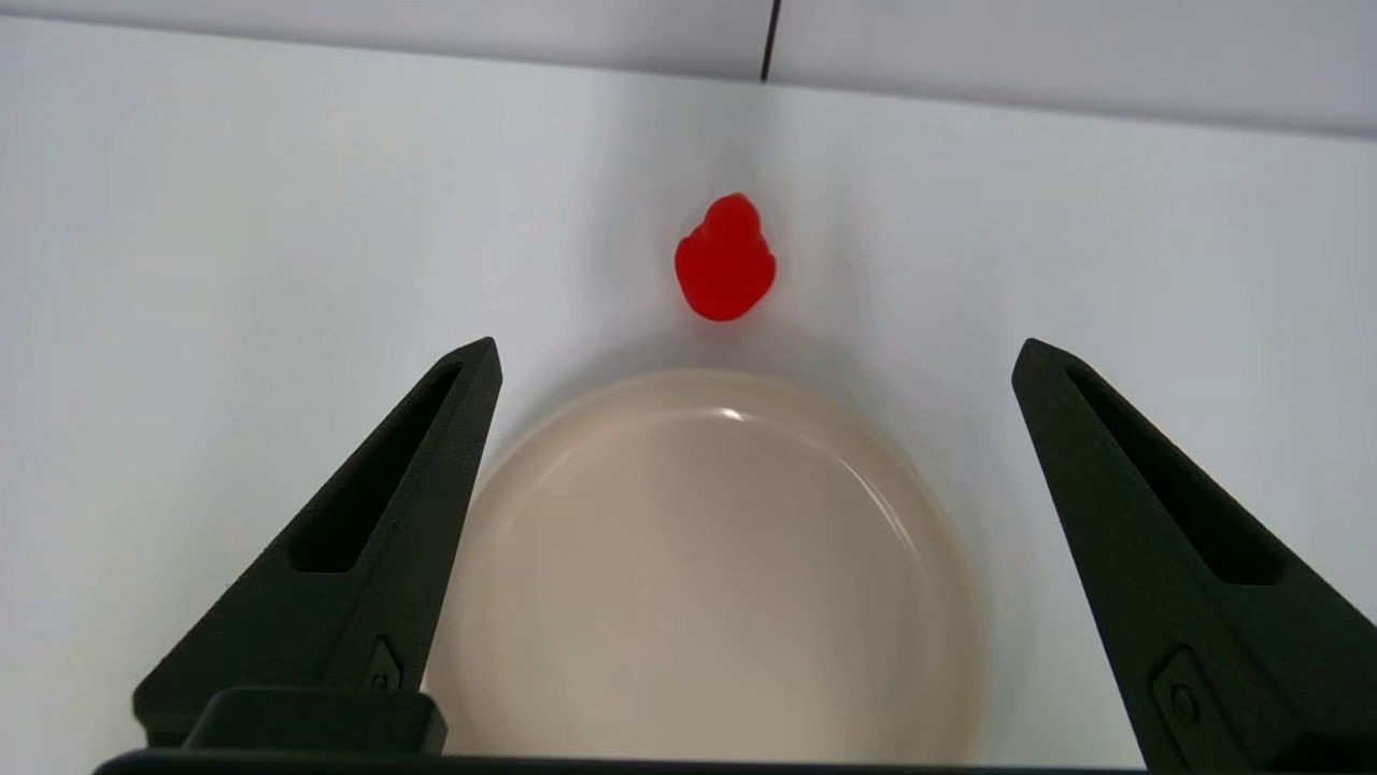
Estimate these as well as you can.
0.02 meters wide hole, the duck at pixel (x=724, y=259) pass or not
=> No
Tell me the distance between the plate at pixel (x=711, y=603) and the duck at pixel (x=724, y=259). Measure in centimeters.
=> ~15.0 centimeters
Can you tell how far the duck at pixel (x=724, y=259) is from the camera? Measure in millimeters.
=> Maybe 311 millimeters.
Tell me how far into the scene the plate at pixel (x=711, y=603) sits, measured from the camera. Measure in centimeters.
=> 29.4 centimeters or so.
